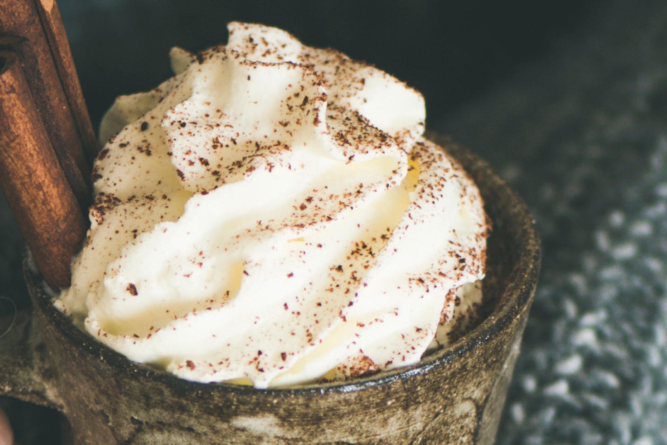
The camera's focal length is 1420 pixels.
The swirl of whipped cream located at x=277, y=221 measures six centimetres across.
The range from the camera to the swirl of whipped cream located at x=277, y=221 is twenty-three centimetres.
The z-distance from the camera to the cinnamon stick located at x=37, y=55 is twenty-three centimetres.
